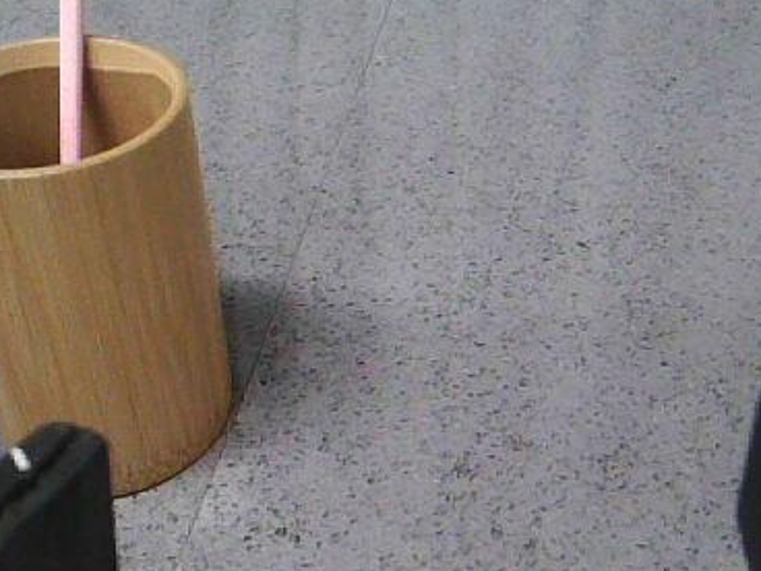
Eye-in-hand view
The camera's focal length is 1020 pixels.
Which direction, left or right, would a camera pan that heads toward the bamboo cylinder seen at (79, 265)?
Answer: left
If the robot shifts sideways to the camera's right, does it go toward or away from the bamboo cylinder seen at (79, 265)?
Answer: away from
